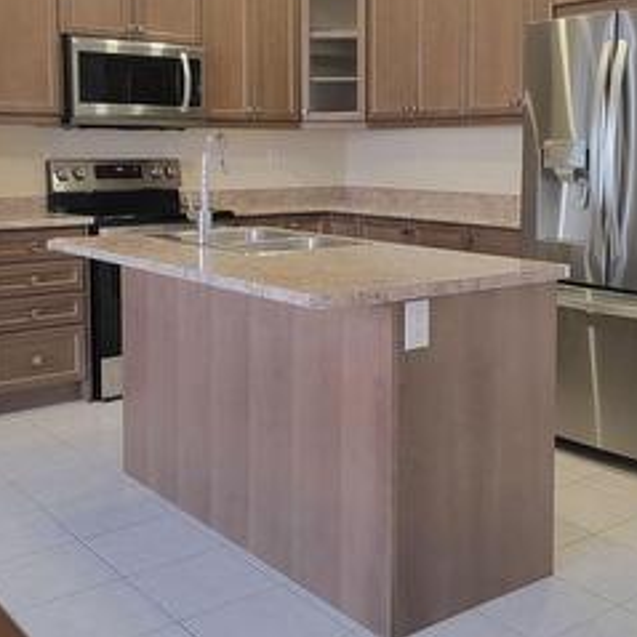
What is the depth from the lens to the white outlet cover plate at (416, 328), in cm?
211.5
